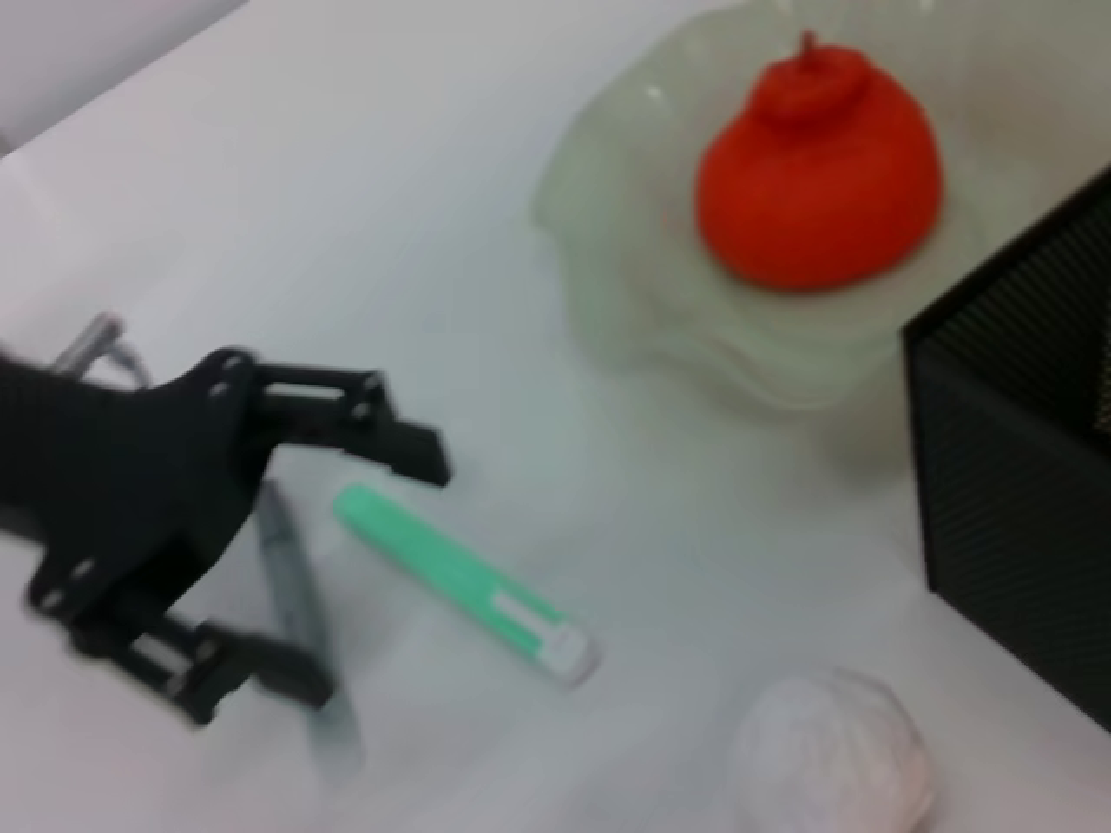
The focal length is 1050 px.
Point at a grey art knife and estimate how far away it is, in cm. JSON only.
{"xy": [295, 601], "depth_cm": 36.6}
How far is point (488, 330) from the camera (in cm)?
44.4
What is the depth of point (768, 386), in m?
0.37
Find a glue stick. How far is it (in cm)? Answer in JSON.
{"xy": [459, 580], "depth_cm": 35.0}
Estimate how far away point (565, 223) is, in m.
0.38
